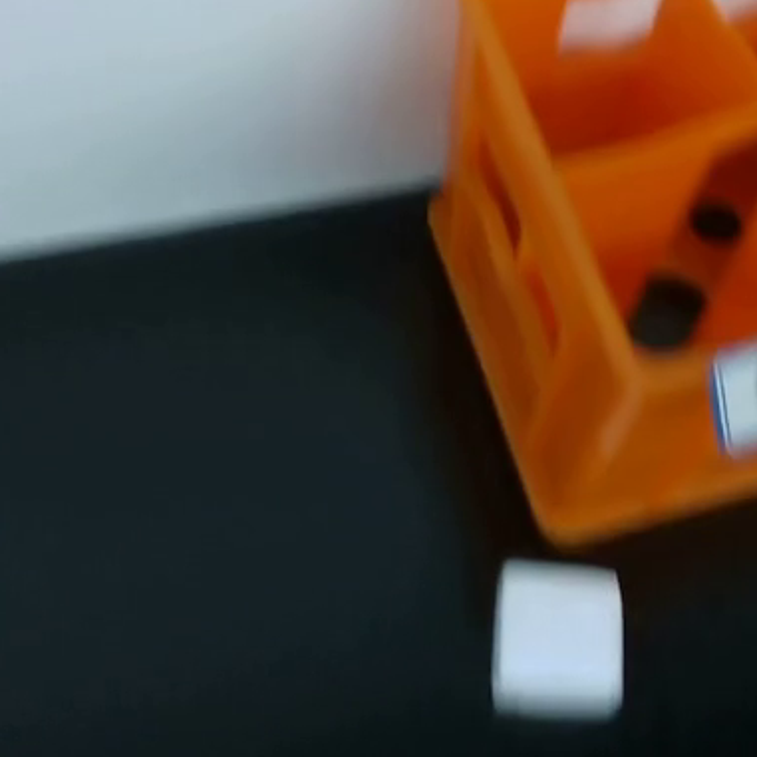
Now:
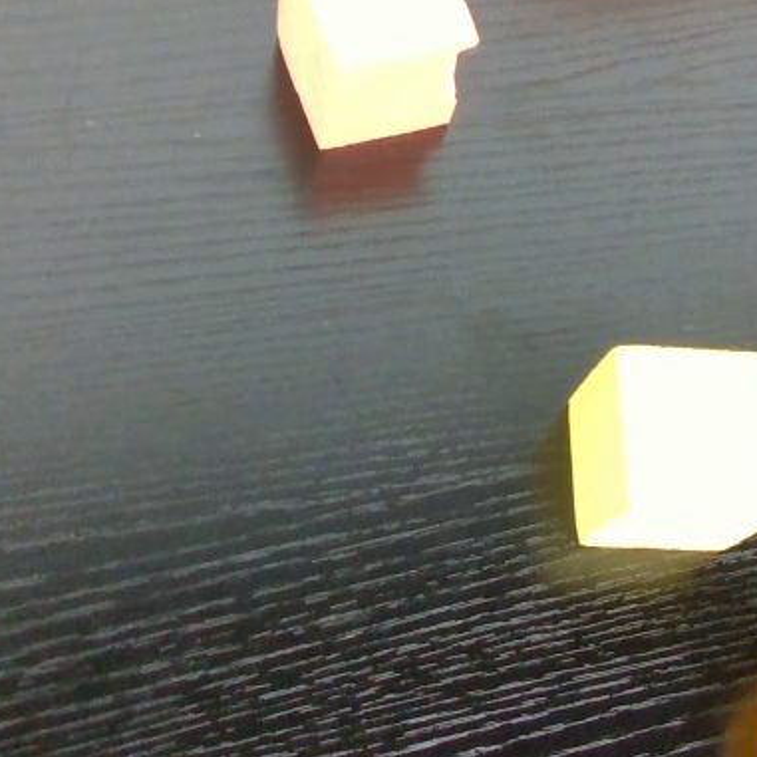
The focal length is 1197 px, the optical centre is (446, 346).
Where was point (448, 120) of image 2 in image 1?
out of view
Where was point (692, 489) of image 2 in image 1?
out of view
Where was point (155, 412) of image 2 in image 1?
out of view
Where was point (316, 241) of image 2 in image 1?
out of view
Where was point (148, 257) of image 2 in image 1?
out of view
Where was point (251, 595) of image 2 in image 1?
out of view
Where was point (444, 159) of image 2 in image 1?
out of view
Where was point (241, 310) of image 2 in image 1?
out of view
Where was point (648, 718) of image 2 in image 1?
out of view
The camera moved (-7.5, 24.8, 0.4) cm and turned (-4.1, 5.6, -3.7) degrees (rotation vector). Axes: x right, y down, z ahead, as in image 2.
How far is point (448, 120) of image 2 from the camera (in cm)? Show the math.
In image 1: out of view, so can't triangulate
Estimated depth ≈ 32.5 cm
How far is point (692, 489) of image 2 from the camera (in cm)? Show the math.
In image 1: out of view, so can't triangulate
Estimated depth ≈ 25.3 cm
